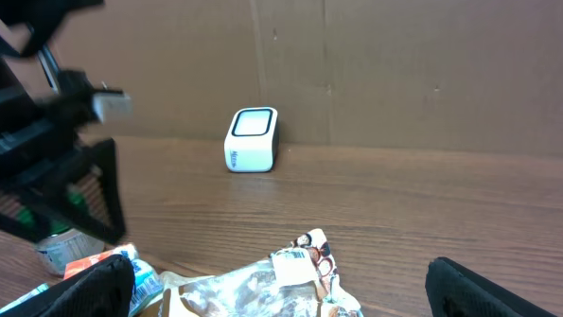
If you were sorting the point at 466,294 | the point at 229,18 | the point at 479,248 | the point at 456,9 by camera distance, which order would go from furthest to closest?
the point at 229,18, the point at 456,9, the point at 479,248, the point at 466,294

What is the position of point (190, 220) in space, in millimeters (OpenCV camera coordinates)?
(-134, 91, 453)

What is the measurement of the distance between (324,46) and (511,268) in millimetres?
439

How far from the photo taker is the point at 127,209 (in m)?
0.498

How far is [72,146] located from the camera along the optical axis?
0.761ft

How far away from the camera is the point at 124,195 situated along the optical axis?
54.3 cm

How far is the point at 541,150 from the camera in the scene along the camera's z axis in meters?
0.505

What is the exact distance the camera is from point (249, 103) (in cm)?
68.4

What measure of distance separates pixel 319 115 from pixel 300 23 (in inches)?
7.13

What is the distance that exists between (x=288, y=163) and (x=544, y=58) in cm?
43.3

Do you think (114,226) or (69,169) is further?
(114,226)

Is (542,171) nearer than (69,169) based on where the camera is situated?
No

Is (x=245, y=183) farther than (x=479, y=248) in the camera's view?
Yes

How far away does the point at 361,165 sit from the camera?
551mm

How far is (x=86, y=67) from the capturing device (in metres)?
0.842

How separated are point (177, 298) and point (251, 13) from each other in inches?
20.35

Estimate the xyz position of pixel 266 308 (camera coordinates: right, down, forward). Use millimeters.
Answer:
(-13, 135, 273)

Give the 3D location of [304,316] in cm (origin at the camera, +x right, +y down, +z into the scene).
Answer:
(1.9, 13.4, 25.9)

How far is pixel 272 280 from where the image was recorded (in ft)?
0.973

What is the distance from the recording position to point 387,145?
603 millimetres

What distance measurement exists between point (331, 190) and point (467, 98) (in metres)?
0.283

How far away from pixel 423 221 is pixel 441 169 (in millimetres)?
152

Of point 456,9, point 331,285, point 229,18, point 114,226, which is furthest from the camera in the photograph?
point 229,18
